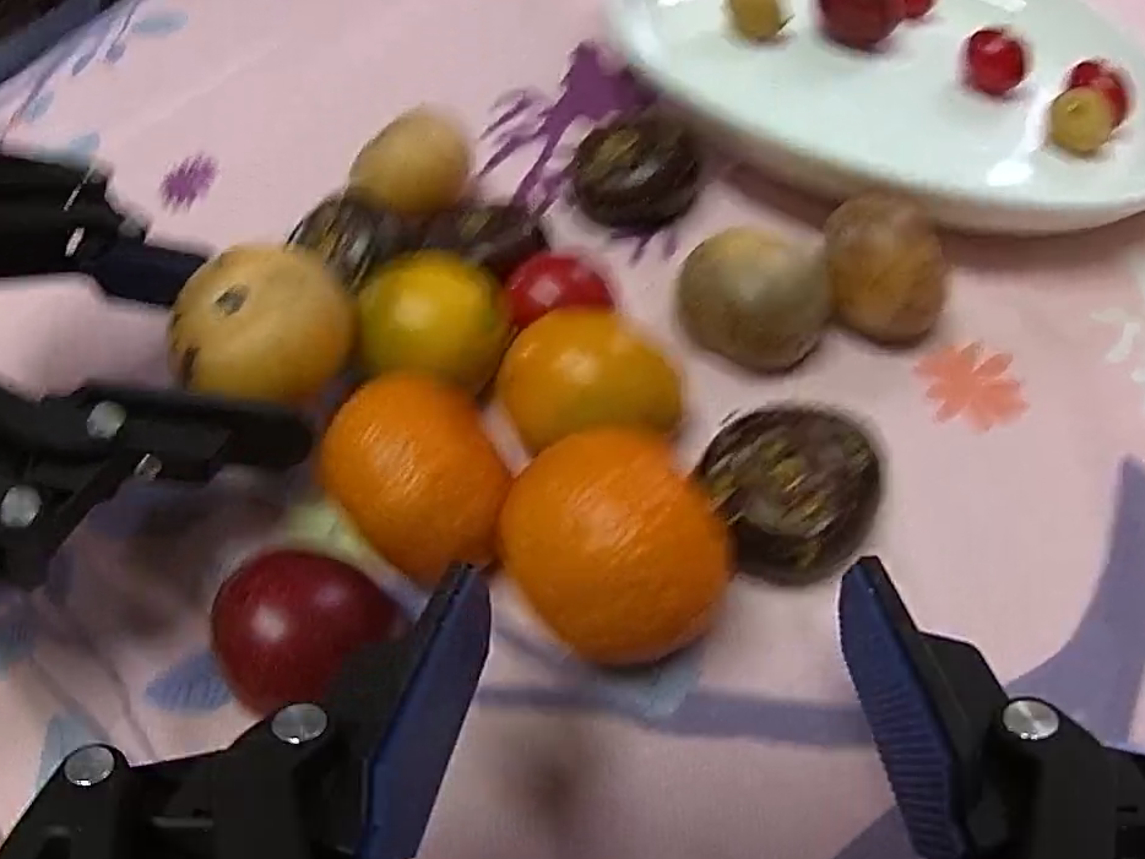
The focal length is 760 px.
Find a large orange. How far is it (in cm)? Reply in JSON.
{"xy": [611, 543], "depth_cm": 12.9}
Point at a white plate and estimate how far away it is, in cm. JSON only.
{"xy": [829, 117], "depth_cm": 27.2}
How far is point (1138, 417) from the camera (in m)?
0.190
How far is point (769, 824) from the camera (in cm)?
13.1
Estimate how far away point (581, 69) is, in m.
0.285
